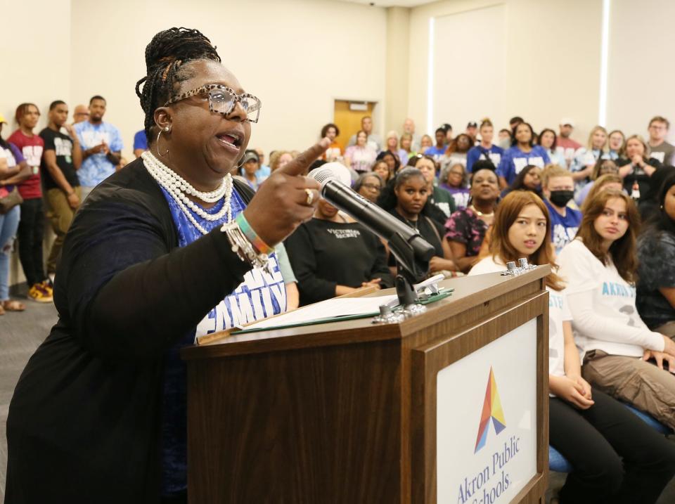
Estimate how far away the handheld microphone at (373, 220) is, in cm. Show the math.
Edges: (318, 167), (427, 275)
Real size across the view ≈ 21.4 cm
Size in the image = sqrt((427 - 318)^2 + (275 - 167)^2) = 153 px
Focal length ≈ 720 px
Depth = focal length * real size / size in the image = 720 * 21.4 / 153 = 100.7 cm
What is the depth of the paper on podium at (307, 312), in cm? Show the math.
Edges: (240, 326), (395, 305)
Real size across the view ≈ 25.3 cm
Size in the image = sqrt((395 - 240)^2 + (326 - 305)^2) = 156 px
Depth = focal length * real size / size in the image = 720 * 25.3 / 156 = 116.8 cm
